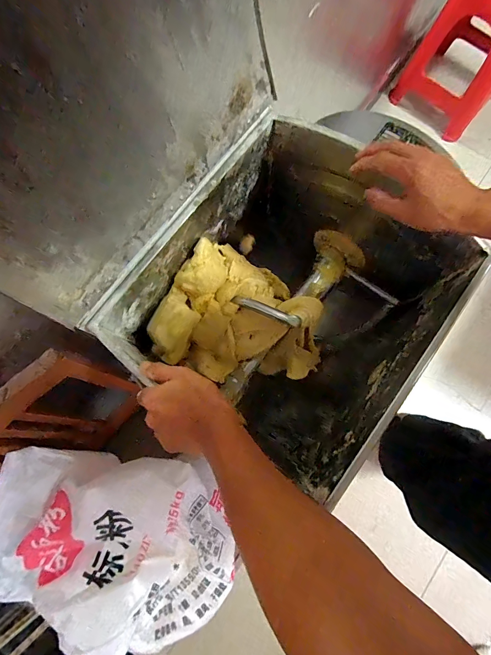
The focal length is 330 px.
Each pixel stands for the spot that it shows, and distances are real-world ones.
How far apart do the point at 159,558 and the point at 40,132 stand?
0.724 meters

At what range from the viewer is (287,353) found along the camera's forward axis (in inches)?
27.21

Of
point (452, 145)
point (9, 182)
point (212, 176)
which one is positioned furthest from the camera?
point (452, 145)

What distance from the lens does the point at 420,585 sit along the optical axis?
0.564 metres

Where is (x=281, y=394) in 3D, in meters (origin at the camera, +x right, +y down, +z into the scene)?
(0.091, 0.173, 0.860)

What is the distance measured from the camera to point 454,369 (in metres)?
1.439

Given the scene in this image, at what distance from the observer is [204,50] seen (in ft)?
1.323

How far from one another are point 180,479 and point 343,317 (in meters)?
0.519

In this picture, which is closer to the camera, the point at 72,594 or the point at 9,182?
the point at 9,182

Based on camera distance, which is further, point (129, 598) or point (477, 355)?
point (477, 355)

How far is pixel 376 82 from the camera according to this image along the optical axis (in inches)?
70.63

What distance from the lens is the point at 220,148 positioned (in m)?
0.506

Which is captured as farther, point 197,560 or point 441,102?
point 441,102

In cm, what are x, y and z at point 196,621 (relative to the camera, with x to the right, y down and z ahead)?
(-9.4, 56.8, 64.6)

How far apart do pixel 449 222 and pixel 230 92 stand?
33.8cm

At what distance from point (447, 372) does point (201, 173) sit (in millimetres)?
1399

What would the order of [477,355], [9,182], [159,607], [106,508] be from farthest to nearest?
[477,355]
[159,607]
[106,508]
[9,182]

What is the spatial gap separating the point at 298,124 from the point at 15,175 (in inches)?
15.84

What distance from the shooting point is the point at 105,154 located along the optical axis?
38.3 centimetres

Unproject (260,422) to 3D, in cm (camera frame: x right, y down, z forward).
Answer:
(3.7, 23.2, 81.7)

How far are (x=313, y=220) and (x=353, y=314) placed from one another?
10.40 inches

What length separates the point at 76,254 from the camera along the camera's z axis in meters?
0.412

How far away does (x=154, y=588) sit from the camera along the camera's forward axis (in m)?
0.639
